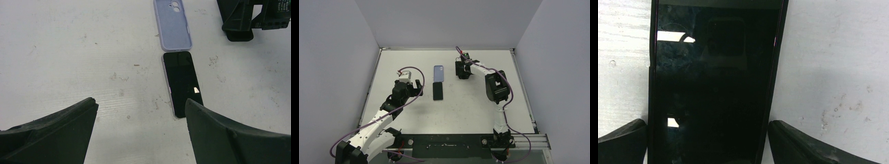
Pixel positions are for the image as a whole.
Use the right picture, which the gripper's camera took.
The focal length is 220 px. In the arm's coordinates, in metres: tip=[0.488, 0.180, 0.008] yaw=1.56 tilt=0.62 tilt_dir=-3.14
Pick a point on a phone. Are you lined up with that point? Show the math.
Phone: pixel (711, 100)
Going straight down, the gripper lands at: (707, 121)
Gap right in the picture ≈ 0.003 m
Gap up in the picture ≈ 0.018 m
Picture right, in the arm's axes = (cos(yaw), sin(yaw)) = (cos(1.56), sin(1.56)) = (0.011, 1.000)
Picture up, in the arm's axes = (-sin(yaw), cos(yaw)) = (-1.000, 0.011)
Move = gap right × picture right + gap up × picture up = 0.003 × (0.011, 1.000) + 0.018 × (-1.000, 0.011) = (-0.018, 0.003) m
Goal = tip + move = (0.488, 0.180) + (-0.018, 0.003) = (0.470, 0.183) m
Length of the move = √((-0.018)² + 0.003²) = 0.018 m
Lined up (within 0.02 m)? 0.018 < 0.02, so yes
